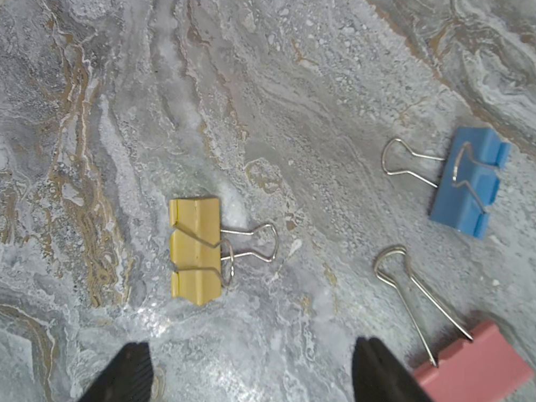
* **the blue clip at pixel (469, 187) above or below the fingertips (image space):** above
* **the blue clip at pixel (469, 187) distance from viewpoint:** 17.9 centimeters
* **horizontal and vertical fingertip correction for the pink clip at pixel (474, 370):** 11.0 centimeters to the right, 8.3 centimeters down
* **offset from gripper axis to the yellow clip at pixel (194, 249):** 2.9 centimeters to the left, 3.8 centimeters down
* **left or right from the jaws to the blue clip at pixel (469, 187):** right
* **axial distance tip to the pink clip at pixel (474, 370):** 4.9 centimeters
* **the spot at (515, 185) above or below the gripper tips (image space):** above
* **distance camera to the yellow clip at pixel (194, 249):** 18.4 centimeters
